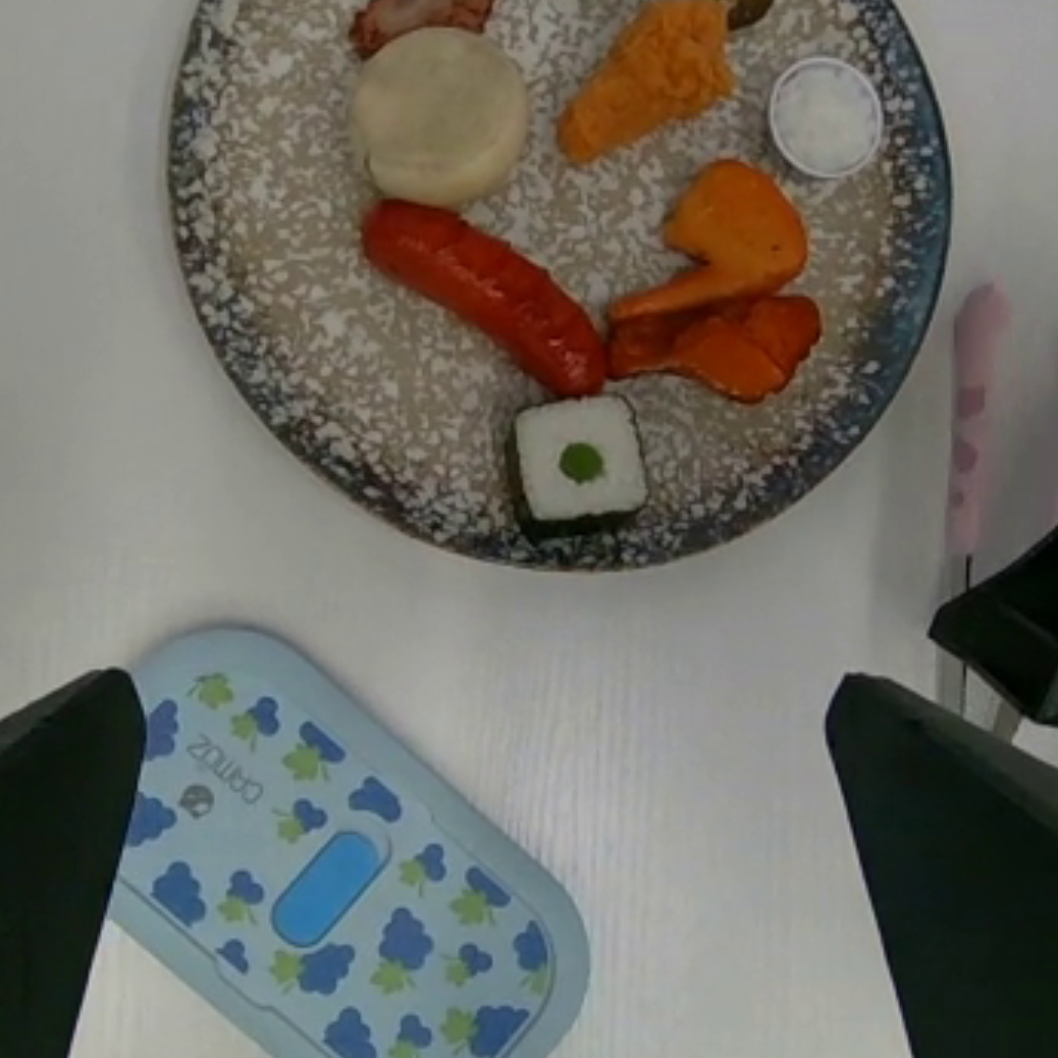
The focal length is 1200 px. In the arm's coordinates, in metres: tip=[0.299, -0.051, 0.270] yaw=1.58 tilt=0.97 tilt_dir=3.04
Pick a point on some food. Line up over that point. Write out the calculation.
Food: at (506, 295)
Going straight down, the gripper lands at: (377, 676)
Gap right in the picture ≈ 0.036 m
Gap up in the picture ≈ 0.123 m
Picture right, in the arm's axes = (cos(yaw), sin(yaw)) = (cos(1.58), sin(1.58)) = (-0.009, 1.000)
Picture up, in the arm's axes = (-sin(yaw), cos(yaw)) = (-1.000, -0.009)
Move = gap right · picture right + gap up · picture up = 0.036 · (-0.009, 1.000) + 0.123 · (-1.000, -0.009) = (-0.123, 0.035) m
New position = tip + move = (0.299, -0.051) + (-0.123, 0.035) = (0.176, -0.016) m
Distance to move = √((-0.123)² + 0.035²) = 0.128 m
Lined up to begin with (within 0.02 m)? 0.128 ≥ 0.02, so no
